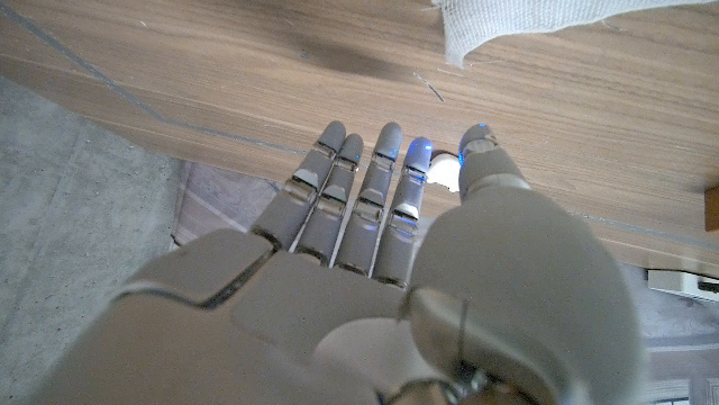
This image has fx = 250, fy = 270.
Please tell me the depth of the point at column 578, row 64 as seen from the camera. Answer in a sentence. The point at column 578, row 64 lies at roughly 14.7 centimeters from the camera.
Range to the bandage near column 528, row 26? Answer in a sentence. Relative to the camera, the bandage near column 528, row 26 sits at a depth of 13.2 centimeters.
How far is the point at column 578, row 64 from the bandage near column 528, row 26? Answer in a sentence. The point at column 578, row 64 and the bandage near column 528, row 26 sit about 4.3 centimeters from each other.
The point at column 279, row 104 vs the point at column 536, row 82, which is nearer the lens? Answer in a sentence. Looking at the point at column 279, row 104 and the point at column 536, row 82, the camera sits closer to the point at column 536, row 82.
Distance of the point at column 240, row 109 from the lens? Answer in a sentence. Judging by eye, the point at column 240, row 109 is 30.0 centimeters from the camera.
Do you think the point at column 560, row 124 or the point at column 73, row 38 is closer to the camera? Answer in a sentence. Of the two, the point at column 560, row 124 and the point at column 73, row 38, the one nearest the camera is the point at column 560, row 124.
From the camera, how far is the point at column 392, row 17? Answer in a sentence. The point at column 392, row 17 has a depth from the camera of 14.5 centimeters.
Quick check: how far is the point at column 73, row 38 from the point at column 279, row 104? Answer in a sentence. The 3D distance between the point at column 73, row 38 and the point at column 279, row 104 comes to 19.3 centimeters.
